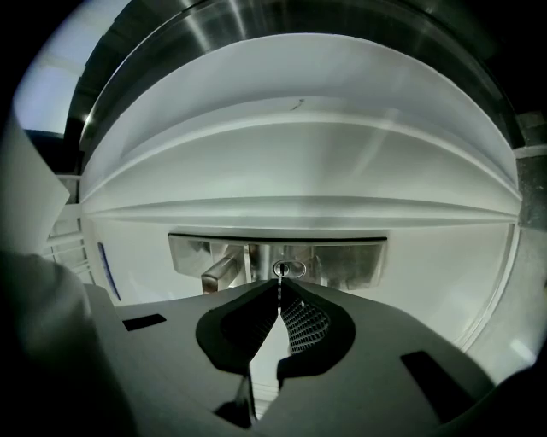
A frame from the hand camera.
Guess how far the surface at (229, 198) is from the lens. Give it in inches. Answer in JSON.
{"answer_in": 5.1}
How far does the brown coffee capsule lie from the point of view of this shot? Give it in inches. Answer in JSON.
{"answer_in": null}
Give the pixel coordinates of the oval keyhole. Answer in JSON.
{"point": [290, 269]}
